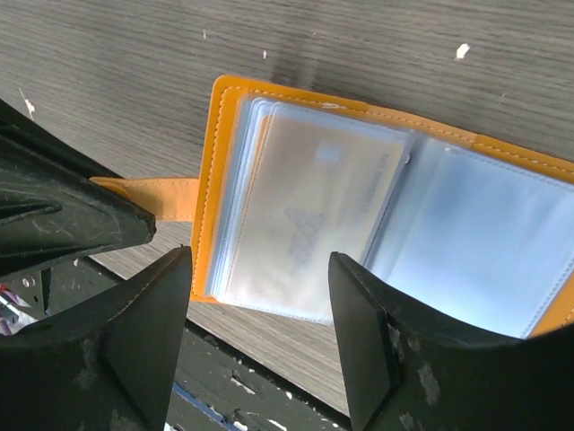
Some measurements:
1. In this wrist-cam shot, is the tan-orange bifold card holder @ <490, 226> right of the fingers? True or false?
True.
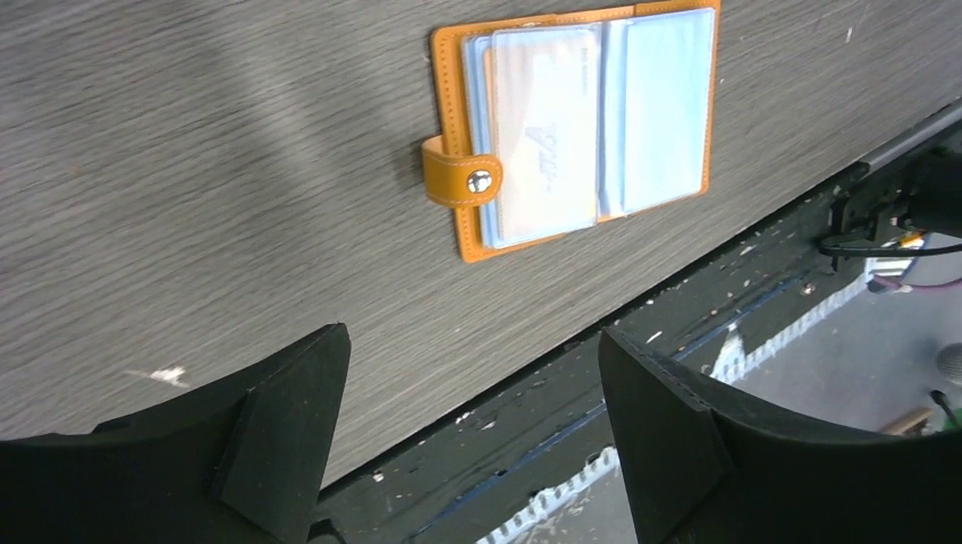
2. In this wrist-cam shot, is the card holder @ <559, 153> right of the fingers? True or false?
True.
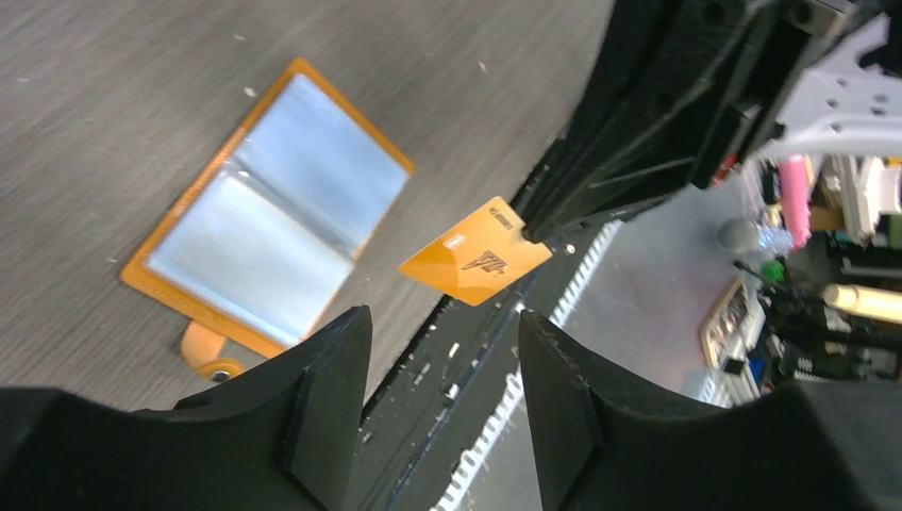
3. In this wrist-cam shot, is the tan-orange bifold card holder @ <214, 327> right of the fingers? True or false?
False.
